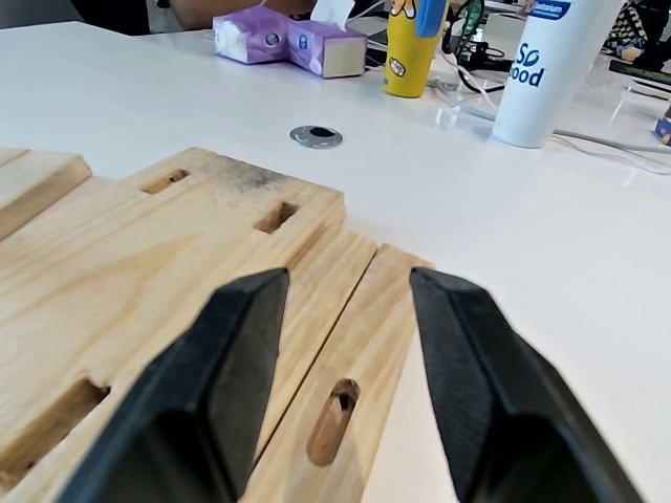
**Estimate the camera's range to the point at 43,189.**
0.20 meters

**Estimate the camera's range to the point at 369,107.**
0.45 meters

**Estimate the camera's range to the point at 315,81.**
0.53 meters

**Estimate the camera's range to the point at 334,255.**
0.18 meters

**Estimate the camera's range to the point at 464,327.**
0.07 meters

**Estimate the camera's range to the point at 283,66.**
0.58 meters

